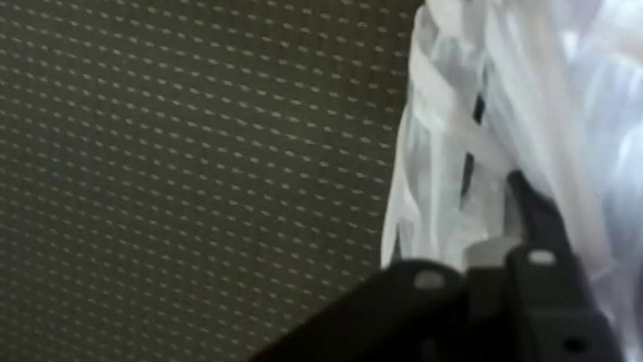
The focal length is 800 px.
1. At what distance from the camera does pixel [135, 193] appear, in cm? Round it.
131 centimetres.
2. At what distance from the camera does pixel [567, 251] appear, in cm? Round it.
13 centimetres.
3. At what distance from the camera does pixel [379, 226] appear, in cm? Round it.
113 centimetres.
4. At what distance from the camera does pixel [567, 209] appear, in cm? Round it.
13 centimetres.
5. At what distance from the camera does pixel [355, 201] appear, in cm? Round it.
113 centimetres.
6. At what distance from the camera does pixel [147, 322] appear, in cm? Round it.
137 centimetres.
